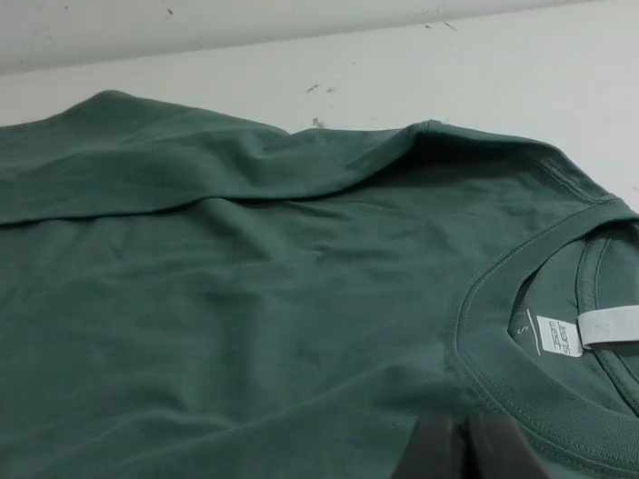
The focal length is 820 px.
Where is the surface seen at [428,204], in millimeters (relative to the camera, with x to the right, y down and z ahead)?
(62, -20, 468)

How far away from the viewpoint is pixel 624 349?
0.328 metres

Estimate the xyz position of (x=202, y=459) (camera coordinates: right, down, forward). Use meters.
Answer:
(-0.045, 0.085, 0.325)

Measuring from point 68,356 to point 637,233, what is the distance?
283 millimetres

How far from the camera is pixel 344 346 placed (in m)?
0.373

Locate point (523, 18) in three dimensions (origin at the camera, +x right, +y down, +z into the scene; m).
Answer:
(0.180, -0.196, 0.720)

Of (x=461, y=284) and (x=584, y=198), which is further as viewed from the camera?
(x=584, y=198)

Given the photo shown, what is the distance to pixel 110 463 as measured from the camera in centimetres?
33.5

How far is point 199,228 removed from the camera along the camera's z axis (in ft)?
1.588

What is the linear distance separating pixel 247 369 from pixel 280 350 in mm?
17

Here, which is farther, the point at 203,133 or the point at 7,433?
the point at 203,133

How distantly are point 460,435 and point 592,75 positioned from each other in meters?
0.537

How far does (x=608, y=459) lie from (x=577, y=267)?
0.121 metres

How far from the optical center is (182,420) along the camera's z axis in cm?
35.0

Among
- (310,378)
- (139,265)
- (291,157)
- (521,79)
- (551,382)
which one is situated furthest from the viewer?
(521,79)

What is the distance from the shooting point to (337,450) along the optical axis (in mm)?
316

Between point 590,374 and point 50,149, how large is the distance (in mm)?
424

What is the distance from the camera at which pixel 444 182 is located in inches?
19.13

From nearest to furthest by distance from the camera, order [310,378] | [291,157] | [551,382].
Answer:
[551,382] → [310,378] → [291,157]

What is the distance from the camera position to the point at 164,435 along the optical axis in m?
0.343

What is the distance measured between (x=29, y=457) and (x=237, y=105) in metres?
0.355

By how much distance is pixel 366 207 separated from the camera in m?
0.475

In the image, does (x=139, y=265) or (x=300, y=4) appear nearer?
(x=139, y=265)
